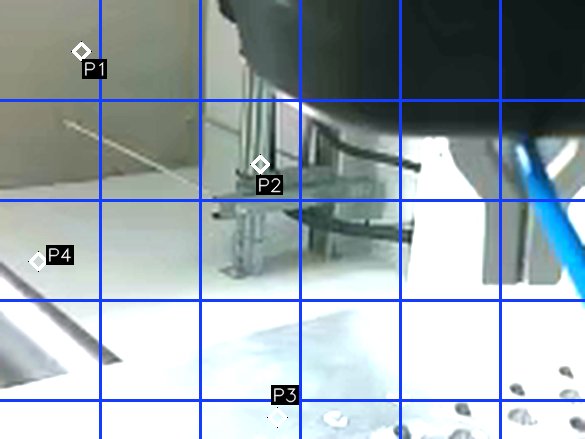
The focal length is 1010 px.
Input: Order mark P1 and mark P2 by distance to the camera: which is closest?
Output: mark P2
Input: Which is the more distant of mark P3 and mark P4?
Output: mark P4
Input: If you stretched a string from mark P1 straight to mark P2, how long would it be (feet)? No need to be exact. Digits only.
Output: 2
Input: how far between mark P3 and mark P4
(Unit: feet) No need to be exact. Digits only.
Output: 6
